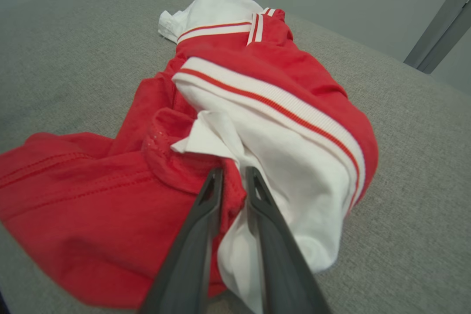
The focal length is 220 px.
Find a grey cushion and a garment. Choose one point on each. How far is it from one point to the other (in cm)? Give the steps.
Grey cushion: pixel (57, 58), depth ≈ 23.2 cm
Garment: pixel (245, 106), depth ≈ 9.8 cm
Offset across the image ≈ 21.3 cm
Depth offset = 23.2 − 9.8 = 13.4 cm
Total distance = √(offset across the image² + depth offset²) = √(21.3² + 13.4²) = 25.2 cm
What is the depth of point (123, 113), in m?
0.182
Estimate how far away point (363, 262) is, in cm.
11.9
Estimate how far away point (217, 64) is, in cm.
11.1
